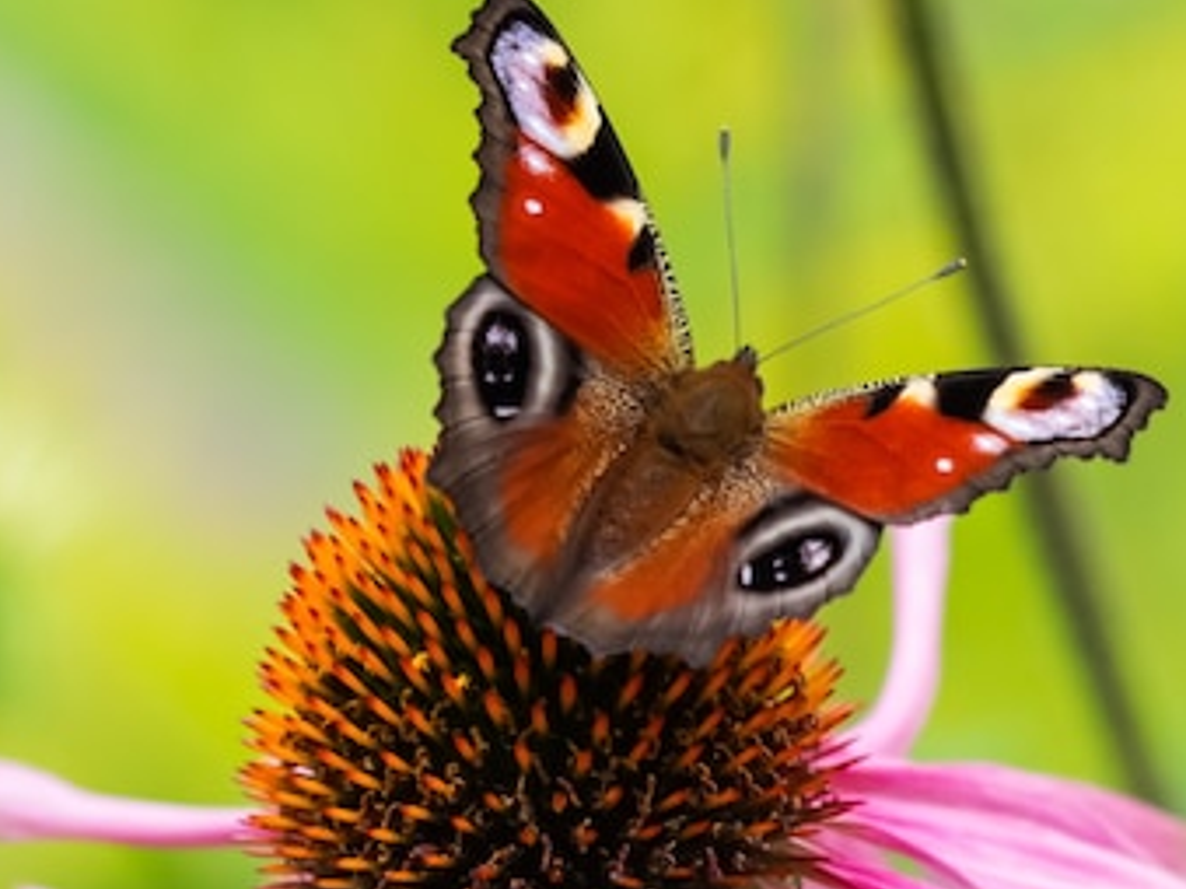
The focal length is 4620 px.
Prompt: Looking at this photo, what's the depth of the flower center disc located at <519, 771>, in cm? No need to be exact. Format: JSON
Response: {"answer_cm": 27}

